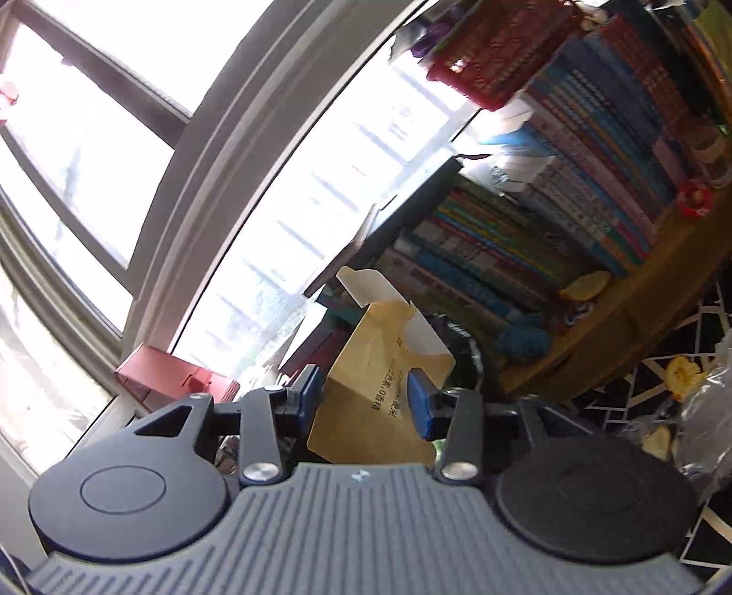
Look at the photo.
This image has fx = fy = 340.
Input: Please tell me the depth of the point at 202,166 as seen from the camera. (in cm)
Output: About 45.5 cm.
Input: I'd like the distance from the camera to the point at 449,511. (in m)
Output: The depth is 0.047 m.
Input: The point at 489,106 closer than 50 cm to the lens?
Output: Yes
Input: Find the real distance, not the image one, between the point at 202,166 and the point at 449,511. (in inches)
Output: I get 20.9 in.
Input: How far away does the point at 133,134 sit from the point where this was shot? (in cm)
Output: Maybe 49.3 cm.
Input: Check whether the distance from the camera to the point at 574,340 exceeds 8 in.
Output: Yes
